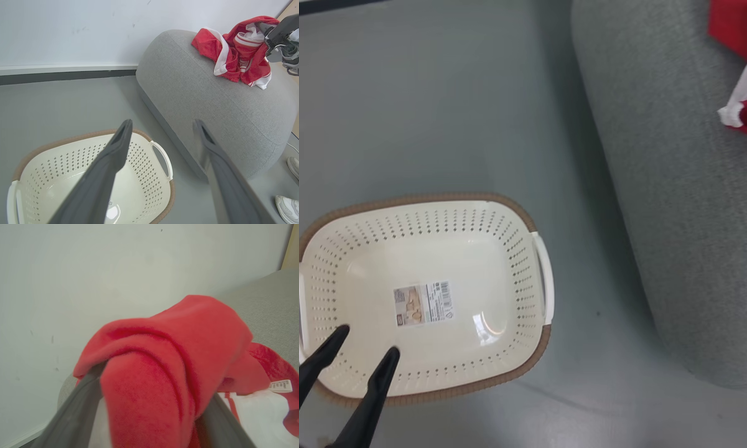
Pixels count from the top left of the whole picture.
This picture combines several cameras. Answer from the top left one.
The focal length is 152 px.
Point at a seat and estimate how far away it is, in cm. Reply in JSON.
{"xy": [195, 94], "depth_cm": 44.7}
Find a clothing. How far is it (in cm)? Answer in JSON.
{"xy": [236, 53], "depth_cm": 42.5}
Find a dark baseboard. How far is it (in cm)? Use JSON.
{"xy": [39, 78], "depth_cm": 50.4}
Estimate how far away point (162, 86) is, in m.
0.514
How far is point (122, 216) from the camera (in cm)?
40.7
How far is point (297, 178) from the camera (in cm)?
88.5
